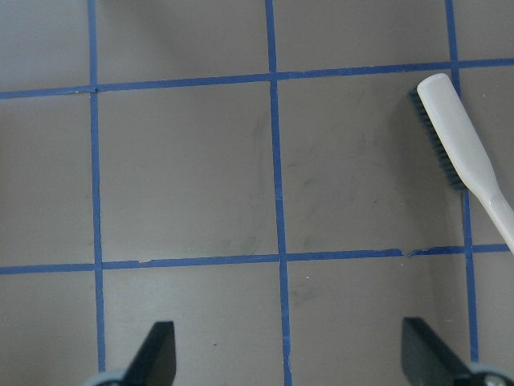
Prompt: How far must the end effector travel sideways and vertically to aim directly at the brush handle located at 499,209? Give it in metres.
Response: 0.259 meters to the right and 0.016 meters up.

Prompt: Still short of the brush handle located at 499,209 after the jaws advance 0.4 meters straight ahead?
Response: No.

